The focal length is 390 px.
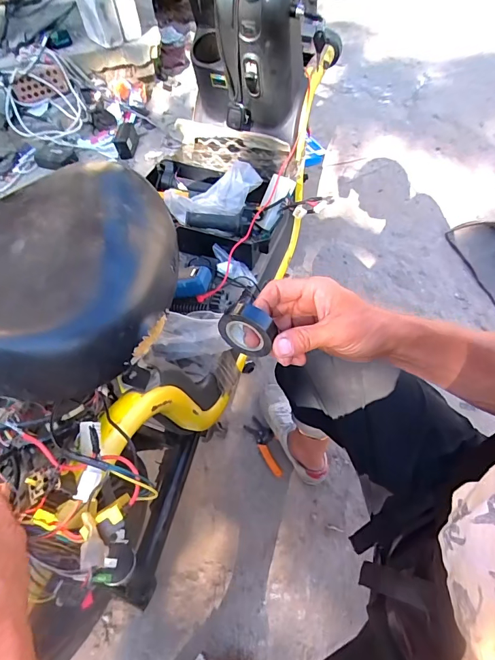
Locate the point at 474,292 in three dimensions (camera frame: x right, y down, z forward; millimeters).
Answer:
(691, -115, 1181)

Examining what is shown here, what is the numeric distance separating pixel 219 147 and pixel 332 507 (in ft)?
2.766

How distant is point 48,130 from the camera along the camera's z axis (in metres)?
1.574

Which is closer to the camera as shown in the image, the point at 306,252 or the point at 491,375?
the point at 491,375

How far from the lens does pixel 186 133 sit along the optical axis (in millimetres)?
844

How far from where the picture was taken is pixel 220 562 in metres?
0.835

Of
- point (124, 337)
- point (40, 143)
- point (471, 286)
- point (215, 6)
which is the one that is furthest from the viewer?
point (40, 143)

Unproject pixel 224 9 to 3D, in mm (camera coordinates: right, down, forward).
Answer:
(-38, -515, 622)

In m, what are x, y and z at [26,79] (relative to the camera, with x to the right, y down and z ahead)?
(-0.864, -0.981, 1.518)

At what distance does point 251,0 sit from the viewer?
0.606 meters

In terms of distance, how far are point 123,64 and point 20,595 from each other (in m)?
1.915

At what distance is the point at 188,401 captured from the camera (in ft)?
1.981

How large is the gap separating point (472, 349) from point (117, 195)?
41.1 centimetres

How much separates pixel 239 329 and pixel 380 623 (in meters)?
0.388

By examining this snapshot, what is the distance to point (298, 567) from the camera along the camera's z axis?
0.813 meters

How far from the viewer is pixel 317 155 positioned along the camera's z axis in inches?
61.24

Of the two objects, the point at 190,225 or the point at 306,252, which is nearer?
the point at 190,225

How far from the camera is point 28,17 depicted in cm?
153.2

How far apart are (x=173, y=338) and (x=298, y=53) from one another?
590mm

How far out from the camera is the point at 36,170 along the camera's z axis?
5.117 ft

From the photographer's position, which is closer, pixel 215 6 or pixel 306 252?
pixel 215 6

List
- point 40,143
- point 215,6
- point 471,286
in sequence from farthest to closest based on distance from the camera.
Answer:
1. point 40,143
2. point 471,286
3. point 215,6

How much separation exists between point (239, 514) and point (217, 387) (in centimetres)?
35.1
